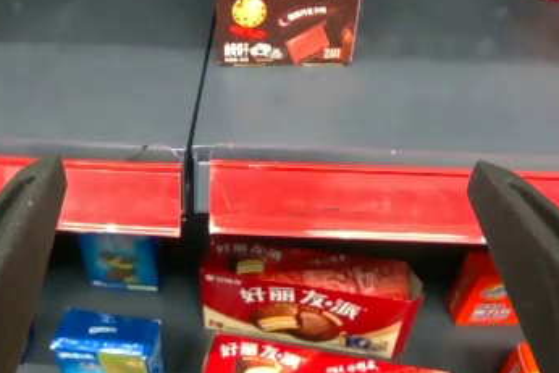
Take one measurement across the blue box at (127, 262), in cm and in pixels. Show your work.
Physical span: about 9.5 cm
Edges: (84, 262), (157, 262)
Apparent span = 157 - 84 = 73 px
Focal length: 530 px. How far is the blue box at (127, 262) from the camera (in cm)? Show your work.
Depth = focal length * physical span / apparent span = 530 * 9.5 / 73 = 69.0 cm
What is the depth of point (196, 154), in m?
0.273
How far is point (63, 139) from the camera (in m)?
0.277
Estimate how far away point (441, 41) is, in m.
0.365
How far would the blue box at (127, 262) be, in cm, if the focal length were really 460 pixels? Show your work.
Depth = focal length * physical span / apparent span = 460 * 9.5 / 73 = 59.9 cm
